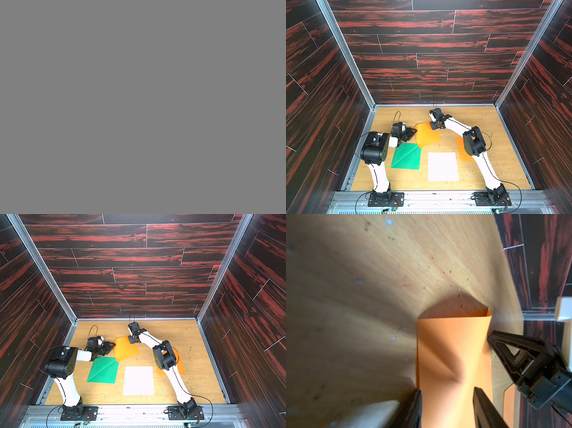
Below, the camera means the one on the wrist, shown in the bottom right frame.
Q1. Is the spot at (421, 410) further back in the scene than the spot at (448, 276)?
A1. No

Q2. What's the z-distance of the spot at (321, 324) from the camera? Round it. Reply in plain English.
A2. The depth is 6 cm.

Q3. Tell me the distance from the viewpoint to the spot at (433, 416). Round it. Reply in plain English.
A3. Roughly 11 cm from the viewpoint.

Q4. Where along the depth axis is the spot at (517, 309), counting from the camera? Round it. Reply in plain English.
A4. 47 cm, roughly.

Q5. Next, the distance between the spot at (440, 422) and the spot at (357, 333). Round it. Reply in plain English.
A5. 10 cm or so.

